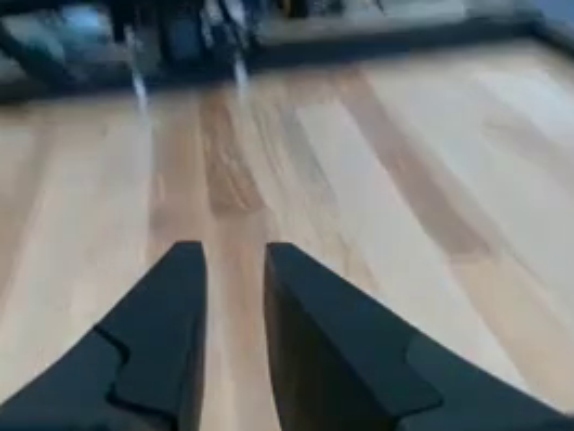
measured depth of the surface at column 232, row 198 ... 20.2 inches
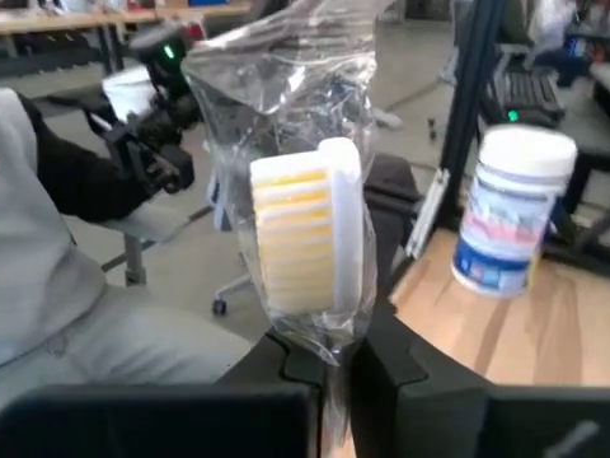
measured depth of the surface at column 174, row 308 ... 33.3 inches
